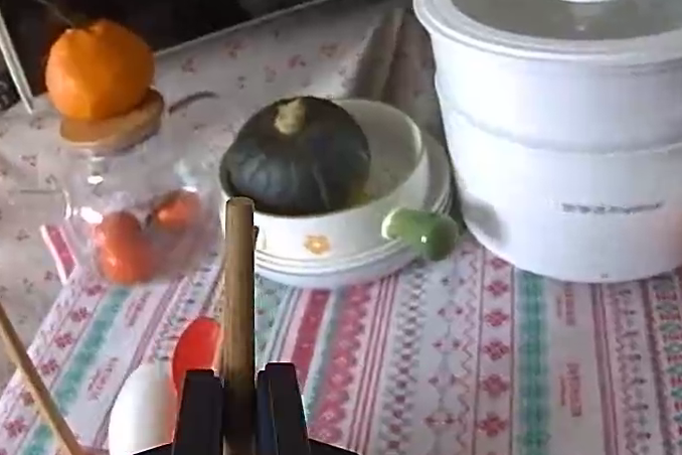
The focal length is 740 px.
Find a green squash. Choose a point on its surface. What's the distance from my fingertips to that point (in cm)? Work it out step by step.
Where the fingertips would meet: pixel (244, 389), depth ≈ 12.9 cm
Green squash: pixel (299, 156), depth ≈ 50.5 cm
Forward = object depth - fingertip depth = 50.5 - 12.9 = 37.6 cm
Right of the fingertips ≈ 4.1 cm
Down from the fingertips ≈ -5.6 cm
Straight-line distance = √(forward² + right² + down²) = √(37.6² + 4.1² + (-5.6)²) = 38.2 cm
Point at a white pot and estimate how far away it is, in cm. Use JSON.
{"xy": [578, 79], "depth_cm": 37.1}
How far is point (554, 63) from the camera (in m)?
0.374
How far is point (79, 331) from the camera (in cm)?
55.6
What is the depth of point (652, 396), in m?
0.376
